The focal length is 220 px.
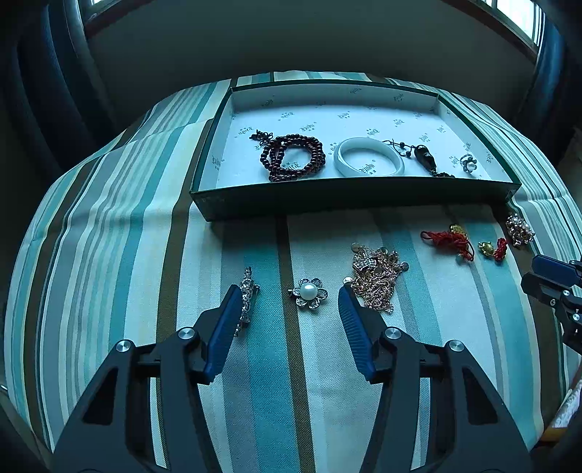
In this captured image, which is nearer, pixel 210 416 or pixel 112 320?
pixel 210 416

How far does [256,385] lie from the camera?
0.353 ft

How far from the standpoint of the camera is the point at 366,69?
57.5 centimetres

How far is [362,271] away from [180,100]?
1.583 feet

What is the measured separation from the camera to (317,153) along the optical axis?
0.19 metres

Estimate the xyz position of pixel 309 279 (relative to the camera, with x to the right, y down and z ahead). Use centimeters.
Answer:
(1.2, 2.8, 14.2)

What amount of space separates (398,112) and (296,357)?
32.9 centimetres

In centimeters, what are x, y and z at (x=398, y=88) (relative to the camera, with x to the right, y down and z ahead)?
(16.1, -22.1, 25.4)

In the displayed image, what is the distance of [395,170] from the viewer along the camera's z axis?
0.19 metres

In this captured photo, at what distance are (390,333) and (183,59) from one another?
81.8cm

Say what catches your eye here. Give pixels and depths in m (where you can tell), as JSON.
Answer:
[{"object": "white bangle", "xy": [368, 161]}, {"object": "silver bar brooch", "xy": [246, 291]}, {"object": "pearl ring", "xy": [468, 163]}, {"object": "dark pendant", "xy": [425, 155], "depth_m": 0.189}, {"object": "striped cloth", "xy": [109, 237], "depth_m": 0.169}, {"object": "red bead bracelet", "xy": [293, 157]}]

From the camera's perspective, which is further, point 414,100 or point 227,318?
point 414,100

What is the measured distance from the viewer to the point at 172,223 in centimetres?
17.2

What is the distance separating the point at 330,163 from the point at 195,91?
1.358 feet

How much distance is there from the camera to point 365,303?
130 millimetres

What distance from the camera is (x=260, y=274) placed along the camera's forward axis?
0.477 feet

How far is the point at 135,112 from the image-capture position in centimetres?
59.0

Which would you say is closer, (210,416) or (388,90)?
(210,416)
